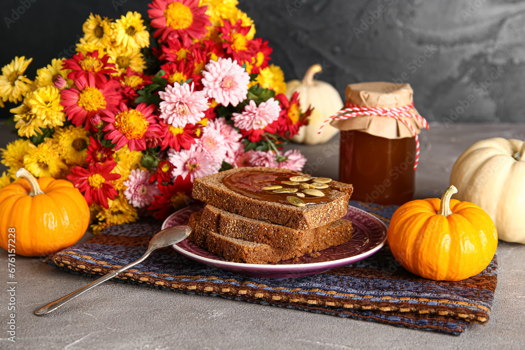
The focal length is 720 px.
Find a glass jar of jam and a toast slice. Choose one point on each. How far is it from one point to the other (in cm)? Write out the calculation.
Glass jar of jam: at (378, 145), depth ≈ 68.3 cm
Toast slice: at (262, 250), depth ≈ 54.6 cm
Difference in the image plane ≈ 13.9 cm
Depth difference = 68.3 - 54.6 = 13.7 cm
Total distance = sqrt(difference in the image plane^2 + depth difference^2) = sqrt(13.9^2 + 13.7^2) = 19.5 cm
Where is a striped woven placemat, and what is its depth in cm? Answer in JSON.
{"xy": [308, 292], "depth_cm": 52.9}
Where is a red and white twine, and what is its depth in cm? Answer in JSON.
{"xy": [382, 113], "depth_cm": 66.1}
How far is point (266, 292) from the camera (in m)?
0.529
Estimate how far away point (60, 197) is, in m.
0.592
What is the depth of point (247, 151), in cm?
69.4
